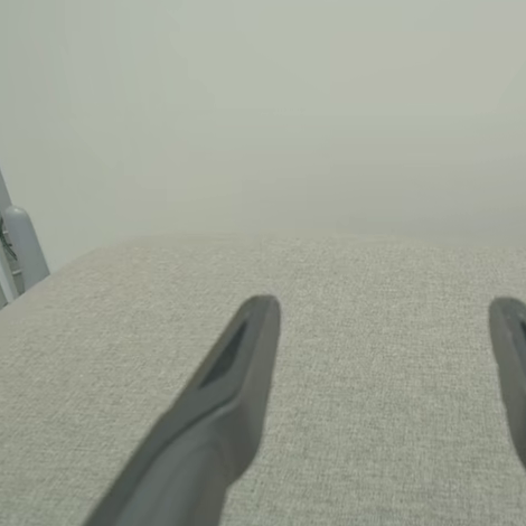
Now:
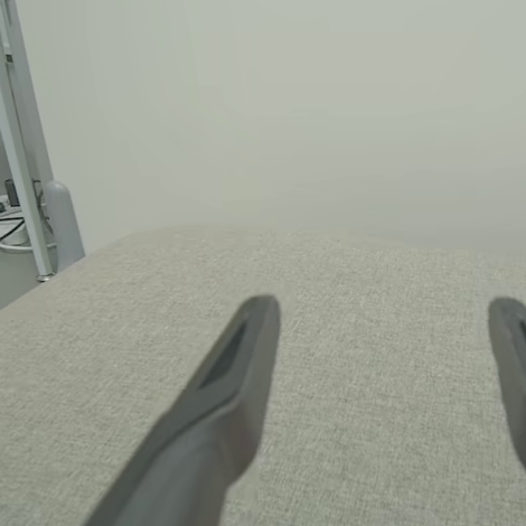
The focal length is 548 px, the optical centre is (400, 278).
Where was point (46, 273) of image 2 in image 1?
[12, 299]
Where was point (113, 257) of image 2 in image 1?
[74, 274]
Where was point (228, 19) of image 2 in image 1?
[172, 30]
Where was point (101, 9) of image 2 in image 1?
[42, 30]
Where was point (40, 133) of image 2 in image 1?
out of view
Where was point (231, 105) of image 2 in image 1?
[183, 115]
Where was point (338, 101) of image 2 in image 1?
[289, 102]
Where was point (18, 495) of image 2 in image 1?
out of view
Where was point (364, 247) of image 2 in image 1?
[321, 242]
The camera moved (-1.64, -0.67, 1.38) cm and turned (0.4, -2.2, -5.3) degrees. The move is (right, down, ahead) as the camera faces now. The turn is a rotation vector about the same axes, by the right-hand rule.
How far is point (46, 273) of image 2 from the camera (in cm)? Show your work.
In image 1: (12, 299)
Lens distortion: too large to triangulate
Estimated depth: about 102.9 cm
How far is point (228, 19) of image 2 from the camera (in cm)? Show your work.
In image 1: (172, 30)
Lens distortion: small
Without the rotation = (172, 30) rotated by (-0.4, 2.2, 5.3) degrees = (220, 19)
Disparity in x = 220 - 228 = -8 px, too small to triangulate
Estimated depth: about 67.9 cm
